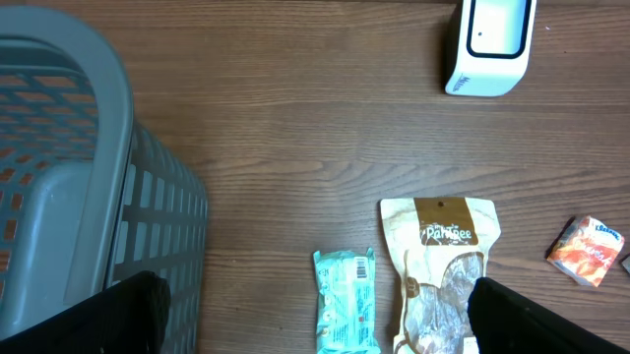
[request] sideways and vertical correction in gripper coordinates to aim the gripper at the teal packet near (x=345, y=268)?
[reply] 3.5 centimetres right, 20.2 centimetres down
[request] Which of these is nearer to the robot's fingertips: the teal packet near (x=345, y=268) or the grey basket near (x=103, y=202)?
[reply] the grey basket
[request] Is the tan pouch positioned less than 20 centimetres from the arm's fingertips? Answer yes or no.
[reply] no
